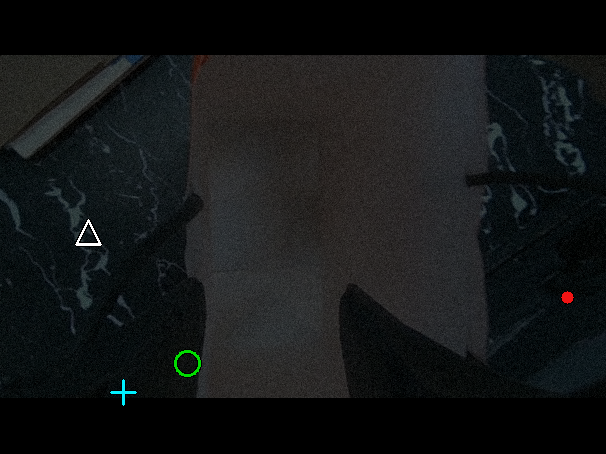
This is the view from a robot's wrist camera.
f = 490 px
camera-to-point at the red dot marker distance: 52.8 centimeters
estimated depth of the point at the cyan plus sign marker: 6.9 centimeters
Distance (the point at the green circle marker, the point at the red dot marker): 51.5 centimeters
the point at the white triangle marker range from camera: 41.3 centimeters
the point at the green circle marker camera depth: 11.7 centimeters
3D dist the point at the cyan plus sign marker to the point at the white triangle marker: 38.0 centimeters
